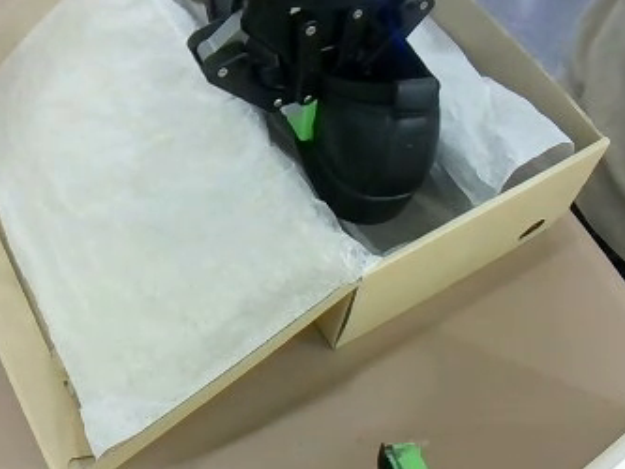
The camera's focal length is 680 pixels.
Where in the image do you see the tabletop, and how far from the camera (in cm)? Answer "None" if you can't see it.
(224, 464), 41.8cm
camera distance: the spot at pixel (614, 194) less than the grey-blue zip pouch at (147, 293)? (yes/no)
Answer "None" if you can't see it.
None
